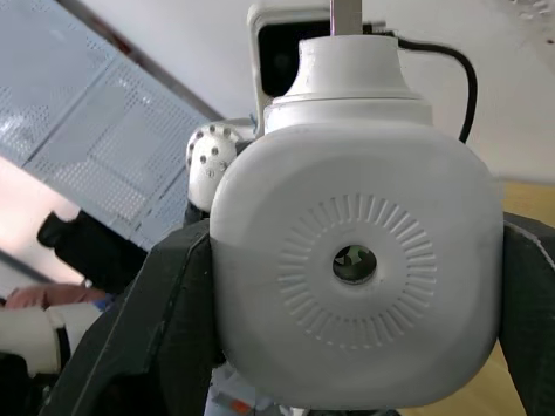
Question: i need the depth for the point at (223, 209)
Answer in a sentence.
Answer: I'd say 87 mm.

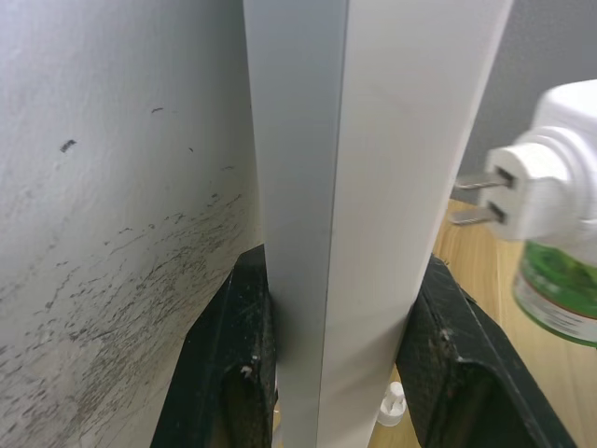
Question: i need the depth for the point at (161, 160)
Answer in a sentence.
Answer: I'd say 75 mm.

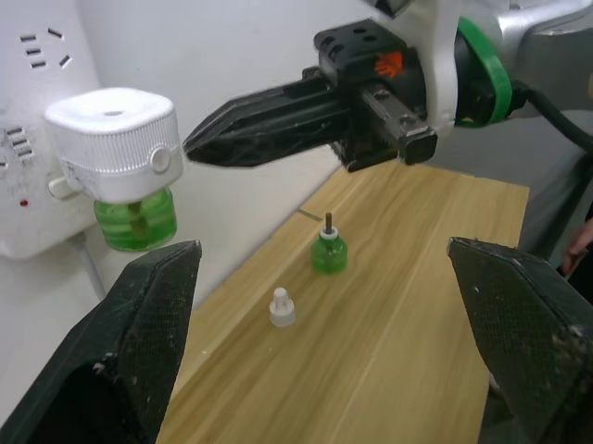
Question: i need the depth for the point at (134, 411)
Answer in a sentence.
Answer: I'd say 62 mm.

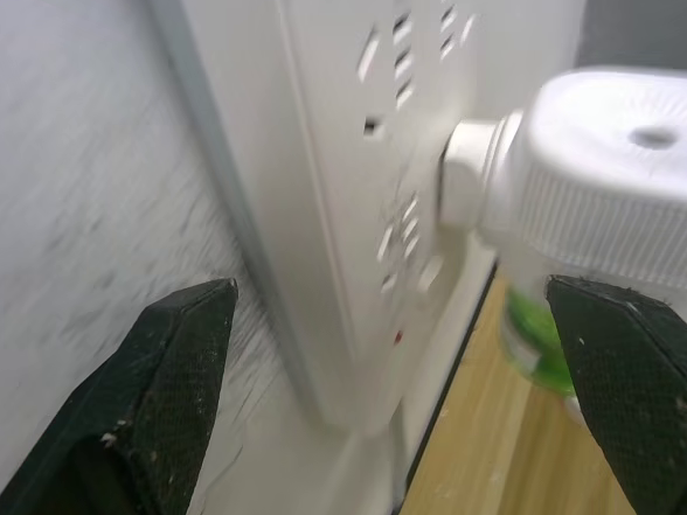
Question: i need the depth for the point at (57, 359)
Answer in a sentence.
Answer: I'd say 81 mm.

